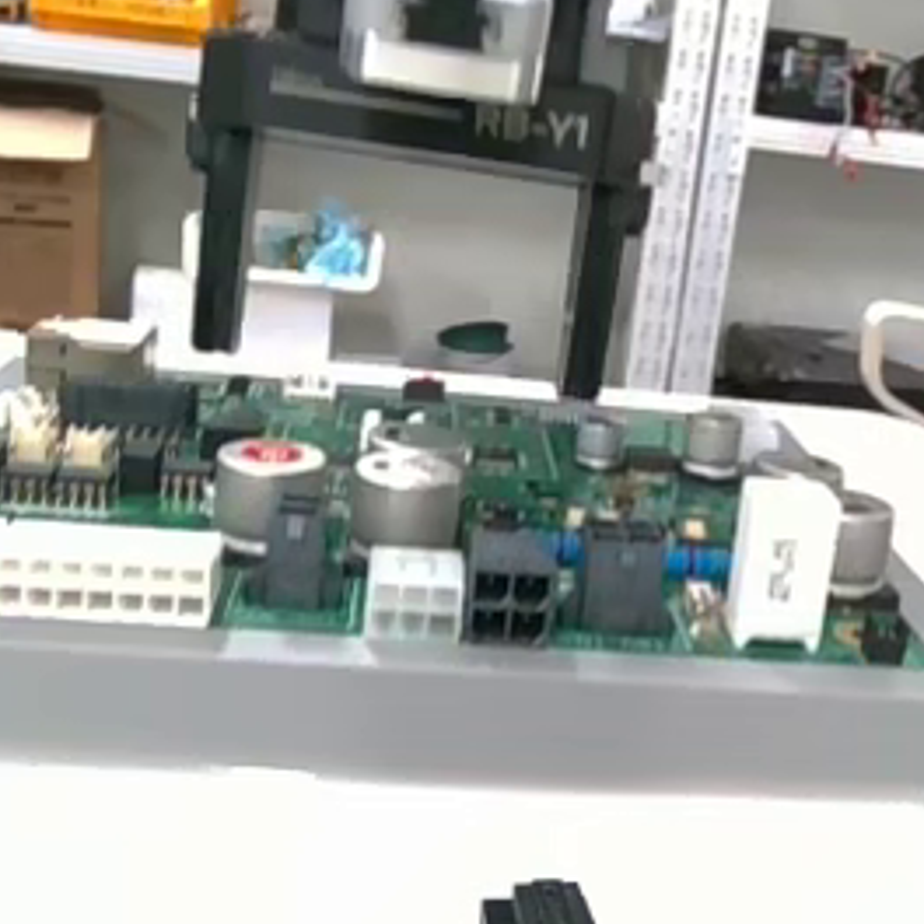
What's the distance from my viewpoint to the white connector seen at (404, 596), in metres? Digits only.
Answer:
0.203
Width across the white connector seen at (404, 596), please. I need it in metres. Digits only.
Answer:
0.014
